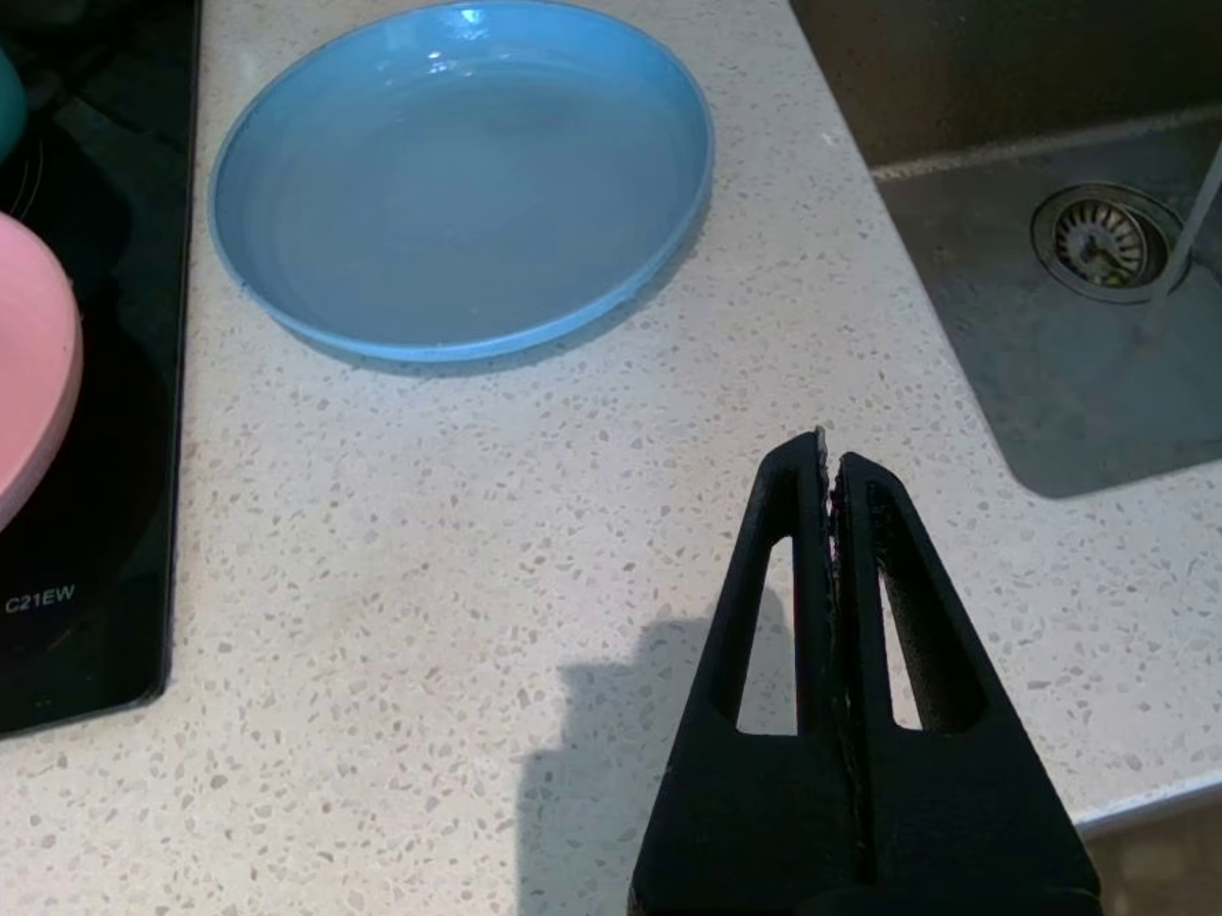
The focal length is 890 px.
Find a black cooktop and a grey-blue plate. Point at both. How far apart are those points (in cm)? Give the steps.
Black cooktop: at (59, 646), depth ≈ 28.6 cm
Grey-blue plate: at (459, 179), depth ≈ 37.7 cm
Offset across the image ≈ 21.3 cm
Depth offset = 37.7 − 28.6 = 9.1 cm
Straight-line distance = √(offset across the image² + depth offset²) = √(21.3² + 9.1²) = 23.2 cm
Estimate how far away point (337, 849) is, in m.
0.266
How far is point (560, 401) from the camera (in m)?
0.337
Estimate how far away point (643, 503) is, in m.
0.316
